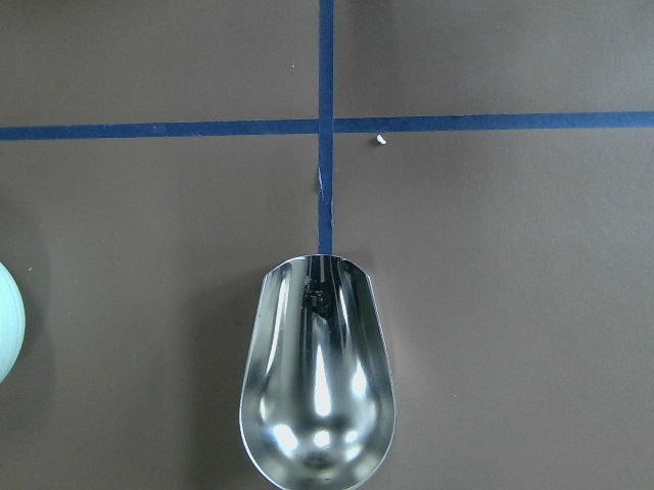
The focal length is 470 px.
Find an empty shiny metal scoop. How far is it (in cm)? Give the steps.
Position in the image: (317, 377)
Opposite edges: (245, 372), (389, 372)
Apparent size = 389 − 245 = 144 px
Actual size ≈ 9.4 cm
Distance from the camera = focal length × actual size / apparent size = 470 × 9.4 / 144 = 30.7 cm
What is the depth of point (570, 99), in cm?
31.1
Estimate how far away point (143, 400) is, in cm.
34.7
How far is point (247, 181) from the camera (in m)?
0.335
